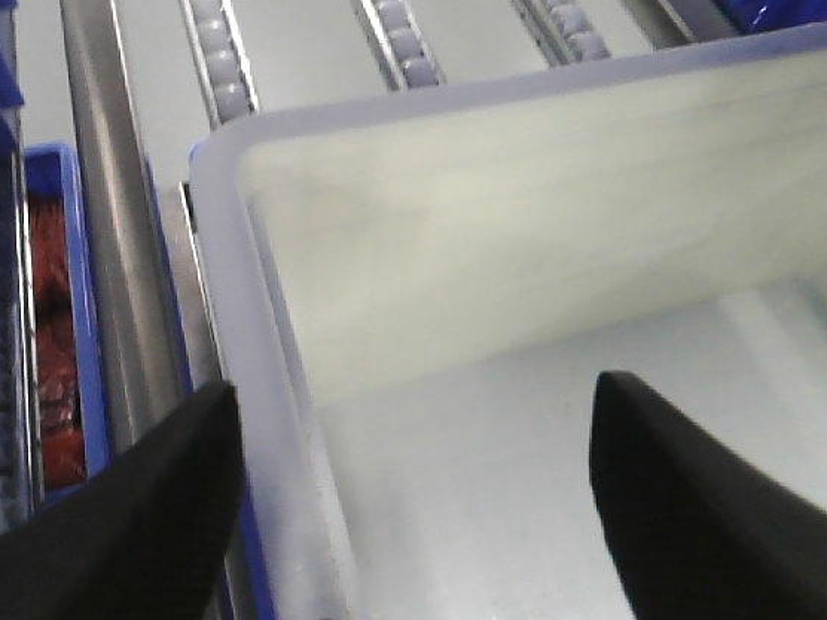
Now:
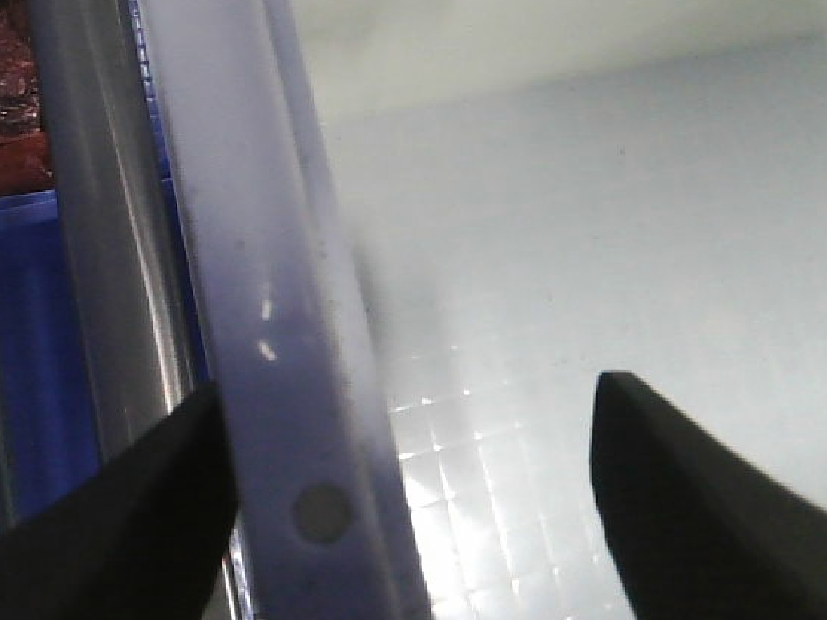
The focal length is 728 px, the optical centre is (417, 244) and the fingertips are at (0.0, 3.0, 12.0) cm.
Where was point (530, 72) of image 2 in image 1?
[477, 350]
